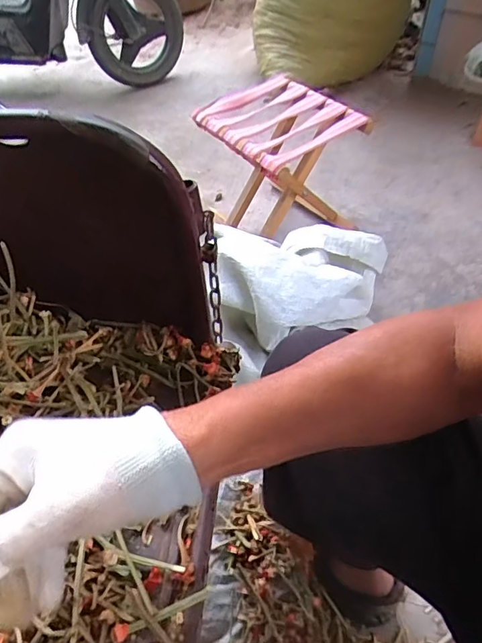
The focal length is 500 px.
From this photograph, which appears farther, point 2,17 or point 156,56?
point 156,56

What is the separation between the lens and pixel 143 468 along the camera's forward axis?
247mm

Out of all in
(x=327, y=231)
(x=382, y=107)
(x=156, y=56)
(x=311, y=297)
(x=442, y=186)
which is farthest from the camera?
(x=156, y=56)

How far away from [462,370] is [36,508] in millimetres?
269

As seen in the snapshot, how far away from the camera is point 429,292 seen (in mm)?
1089

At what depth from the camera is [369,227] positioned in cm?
127.3

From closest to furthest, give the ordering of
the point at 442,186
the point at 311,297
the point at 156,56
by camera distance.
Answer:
the point at 311,297
the point at 442,186
the point at 156,56

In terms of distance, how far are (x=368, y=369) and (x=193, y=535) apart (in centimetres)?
17.8

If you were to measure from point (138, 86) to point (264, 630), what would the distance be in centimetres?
164.3

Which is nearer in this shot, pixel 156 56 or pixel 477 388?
pixel 477 388

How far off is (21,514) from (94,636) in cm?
12.4

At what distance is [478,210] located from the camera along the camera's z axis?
1264 mm

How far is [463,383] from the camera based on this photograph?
0.34 m

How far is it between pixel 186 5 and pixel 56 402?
2176 mm

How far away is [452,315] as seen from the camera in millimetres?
356

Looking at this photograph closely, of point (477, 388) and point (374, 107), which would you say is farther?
point (374, 107)

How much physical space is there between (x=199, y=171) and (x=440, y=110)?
0.86 m

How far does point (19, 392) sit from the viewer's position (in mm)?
389

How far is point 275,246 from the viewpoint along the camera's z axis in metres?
1.11

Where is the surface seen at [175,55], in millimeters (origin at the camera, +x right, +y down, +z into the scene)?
(-256, -1042, 1949)

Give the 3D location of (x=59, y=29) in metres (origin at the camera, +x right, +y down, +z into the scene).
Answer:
(-0.622, -0.999, 1.705)

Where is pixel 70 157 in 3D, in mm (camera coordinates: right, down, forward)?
(-116, -111, 338)

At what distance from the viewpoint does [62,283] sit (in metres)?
0.45
